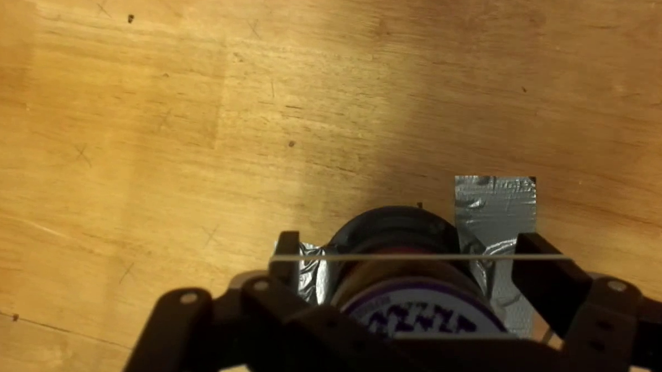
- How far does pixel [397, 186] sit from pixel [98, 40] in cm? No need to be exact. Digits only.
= 23
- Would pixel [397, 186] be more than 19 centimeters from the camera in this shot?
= Yes
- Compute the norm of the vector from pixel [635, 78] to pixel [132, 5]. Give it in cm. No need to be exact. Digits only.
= 32
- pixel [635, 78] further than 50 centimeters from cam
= No
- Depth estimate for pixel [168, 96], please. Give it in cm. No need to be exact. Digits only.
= 28
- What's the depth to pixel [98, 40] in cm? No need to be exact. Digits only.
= 28
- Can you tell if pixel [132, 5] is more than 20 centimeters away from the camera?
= Yes
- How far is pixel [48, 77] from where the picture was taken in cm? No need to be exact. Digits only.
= 29
